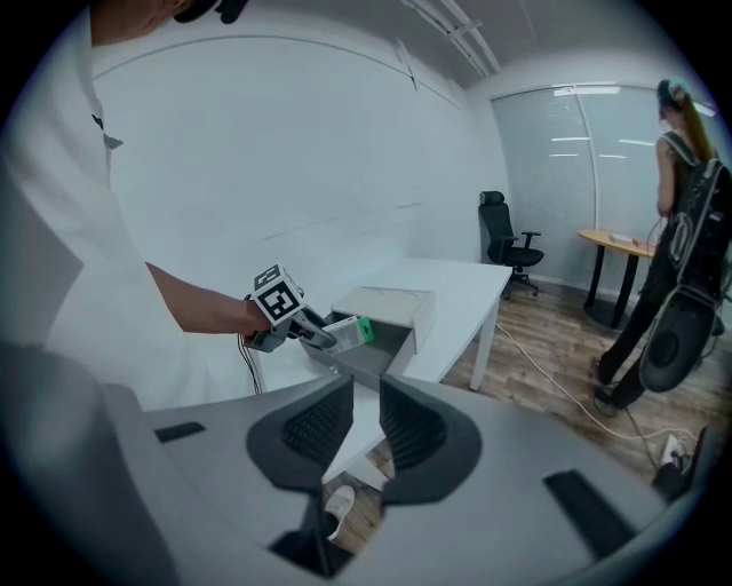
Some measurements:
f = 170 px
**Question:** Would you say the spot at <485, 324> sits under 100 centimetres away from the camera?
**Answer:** yes

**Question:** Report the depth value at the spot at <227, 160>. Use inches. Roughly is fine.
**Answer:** Looks like 16 inches.

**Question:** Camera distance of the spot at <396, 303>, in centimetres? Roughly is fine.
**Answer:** Maybe 41 centimetres.

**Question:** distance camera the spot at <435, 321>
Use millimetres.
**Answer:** Roughly 417 millimetres.

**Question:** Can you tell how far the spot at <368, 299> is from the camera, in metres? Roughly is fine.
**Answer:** I'd estimate 0.47 metres.

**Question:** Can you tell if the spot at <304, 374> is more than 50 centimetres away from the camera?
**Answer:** no

